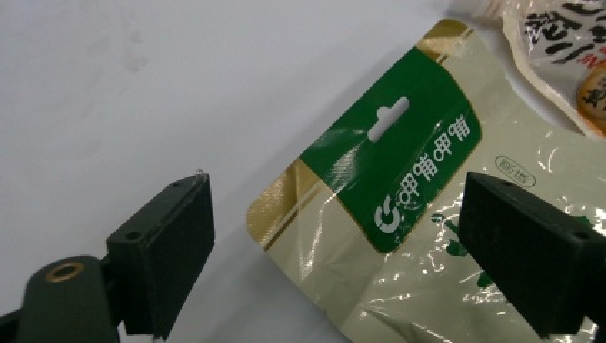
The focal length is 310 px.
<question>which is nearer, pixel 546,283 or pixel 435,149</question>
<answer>pixel 546,283</answer>
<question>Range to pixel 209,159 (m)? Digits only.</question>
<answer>0.142</answer>
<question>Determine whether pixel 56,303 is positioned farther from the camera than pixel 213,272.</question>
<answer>Nope</answer>
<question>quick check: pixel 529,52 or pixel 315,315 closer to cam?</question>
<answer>pixel 315,315</answer>
